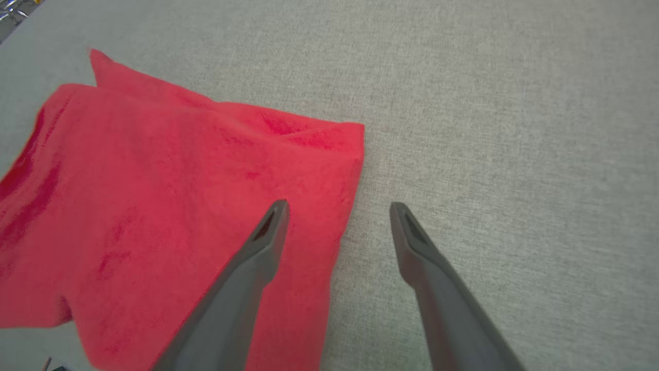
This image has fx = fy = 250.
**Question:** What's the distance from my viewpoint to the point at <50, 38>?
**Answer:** 29.9 cm.

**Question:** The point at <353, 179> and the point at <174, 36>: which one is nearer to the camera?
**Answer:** The point at <353, 179>.

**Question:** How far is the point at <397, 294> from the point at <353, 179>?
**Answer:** 6.5 cm.

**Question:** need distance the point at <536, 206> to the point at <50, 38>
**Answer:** 53.5 cm.

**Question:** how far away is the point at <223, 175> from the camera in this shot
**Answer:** 12.7 cm.

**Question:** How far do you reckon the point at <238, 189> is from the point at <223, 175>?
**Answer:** 1.1 cm.

